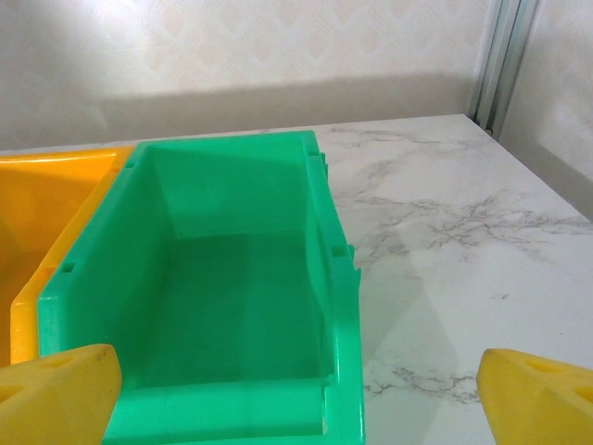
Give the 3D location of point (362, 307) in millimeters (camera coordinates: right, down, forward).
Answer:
(41, 51, 226)

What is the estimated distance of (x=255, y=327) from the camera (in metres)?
0.214

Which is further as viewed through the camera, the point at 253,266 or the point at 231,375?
the point at 253,266

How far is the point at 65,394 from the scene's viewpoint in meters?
0.074

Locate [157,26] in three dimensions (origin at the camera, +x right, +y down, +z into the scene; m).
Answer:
(-0.152, -0.219, 0.397)

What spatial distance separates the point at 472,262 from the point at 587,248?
8.6 cm

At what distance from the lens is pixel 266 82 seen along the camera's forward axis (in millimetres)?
446

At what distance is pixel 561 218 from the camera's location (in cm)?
28.4

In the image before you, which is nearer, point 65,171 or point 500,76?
point 65,171

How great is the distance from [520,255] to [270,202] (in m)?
0.181

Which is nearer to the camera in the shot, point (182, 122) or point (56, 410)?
point (56, 410)

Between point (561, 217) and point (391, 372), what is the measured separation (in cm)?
20.3

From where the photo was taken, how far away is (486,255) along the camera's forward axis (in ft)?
0.838

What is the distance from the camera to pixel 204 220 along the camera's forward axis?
0.894 feet

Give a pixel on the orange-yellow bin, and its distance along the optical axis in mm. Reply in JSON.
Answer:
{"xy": [46, 223], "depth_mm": 266}

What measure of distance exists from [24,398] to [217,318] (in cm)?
15.8

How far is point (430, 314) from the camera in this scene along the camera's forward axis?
219 mm

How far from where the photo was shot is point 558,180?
1.257 ft
